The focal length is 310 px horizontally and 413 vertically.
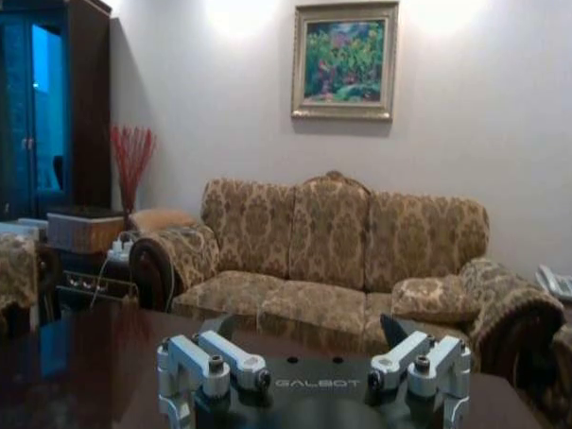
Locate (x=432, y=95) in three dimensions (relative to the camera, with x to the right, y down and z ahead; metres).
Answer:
(1.099, -0.667, 2.286)

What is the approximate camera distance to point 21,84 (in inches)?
108.96

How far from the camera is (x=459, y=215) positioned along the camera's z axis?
1.987 meters

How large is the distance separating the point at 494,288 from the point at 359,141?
4.186 ft

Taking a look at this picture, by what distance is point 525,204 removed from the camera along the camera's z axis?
2162mm

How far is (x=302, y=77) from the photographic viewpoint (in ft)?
8.293

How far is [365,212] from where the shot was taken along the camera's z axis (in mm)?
2184

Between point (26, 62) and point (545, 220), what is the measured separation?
4.282 metres

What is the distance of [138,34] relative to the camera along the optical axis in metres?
2.905

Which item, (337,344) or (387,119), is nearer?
(337,344)

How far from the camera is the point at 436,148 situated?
2300 mm

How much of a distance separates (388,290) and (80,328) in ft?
5.621

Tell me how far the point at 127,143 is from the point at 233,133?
0.977m

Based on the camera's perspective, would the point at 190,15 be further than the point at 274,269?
Yes

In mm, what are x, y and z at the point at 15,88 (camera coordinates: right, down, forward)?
(-2402, -840, 2786)

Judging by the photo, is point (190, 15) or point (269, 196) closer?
point (269, 196)

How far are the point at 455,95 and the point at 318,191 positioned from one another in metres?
1.141

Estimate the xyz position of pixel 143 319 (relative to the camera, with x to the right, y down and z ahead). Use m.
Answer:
(-0.621, 0.344, 1.341)

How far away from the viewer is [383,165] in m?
2.407

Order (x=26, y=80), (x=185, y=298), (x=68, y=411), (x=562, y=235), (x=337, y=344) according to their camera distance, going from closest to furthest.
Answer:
(x=68, y=411)
(x=337, y=344)
(x=185, y=298)
(x=562, y=235)
(x=26, y=80)

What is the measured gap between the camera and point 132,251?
76.05 inches

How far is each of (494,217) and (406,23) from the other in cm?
127.0

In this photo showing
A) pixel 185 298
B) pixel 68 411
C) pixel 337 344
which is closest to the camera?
pixel 68 411
